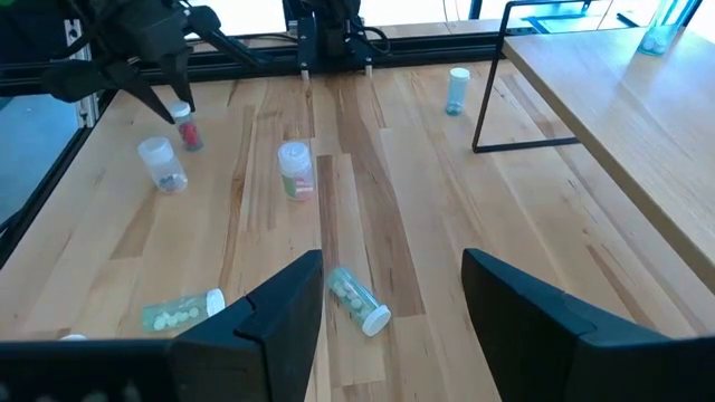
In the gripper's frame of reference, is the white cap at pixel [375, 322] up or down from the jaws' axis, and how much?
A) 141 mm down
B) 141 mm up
A
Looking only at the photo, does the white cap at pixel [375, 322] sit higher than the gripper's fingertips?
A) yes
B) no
B
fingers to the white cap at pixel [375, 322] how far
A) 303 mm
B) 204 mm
B
